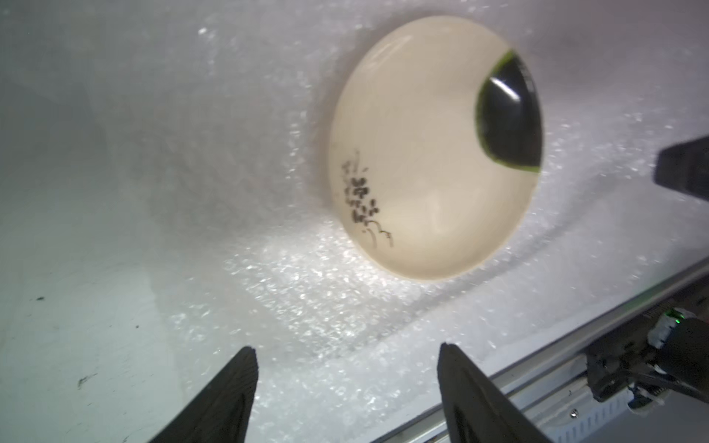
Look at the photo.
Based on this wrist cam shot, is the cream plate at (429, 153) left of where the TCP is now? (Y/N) N
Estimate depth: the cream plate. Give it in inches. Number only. 6.8
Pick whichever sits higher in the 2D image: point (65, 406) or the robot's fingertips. the robot's fingertips
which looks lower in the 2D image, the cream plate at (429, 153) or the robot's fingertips the robot's fingertips
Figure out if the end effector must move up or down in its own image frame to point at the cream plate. up
